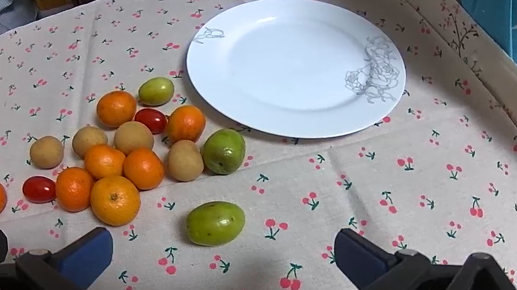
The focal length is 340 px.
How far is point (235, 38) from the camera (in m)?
0.338
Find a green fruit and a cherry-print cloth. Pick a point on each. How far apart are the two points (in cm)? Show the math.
Green fruit: at (213, 224), depth ≈ 20.0 cm
Cherry-print cloth: at (473, 164), depth ≈ 22.7 cm
Difference in the image plane ≈ 21.5 cm
Depth difference = 22.7 - 20.0 = 2.7 cm
Total distance = √(difference in the image plane² + depth difference²) = √(21.5² + 2.7²) = 21.7 cm
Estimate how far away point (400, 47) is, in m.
0.320
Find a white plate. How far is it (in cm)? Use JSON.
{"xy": [287, 67], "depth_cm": 30.8}
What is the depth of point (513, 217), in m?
0.192
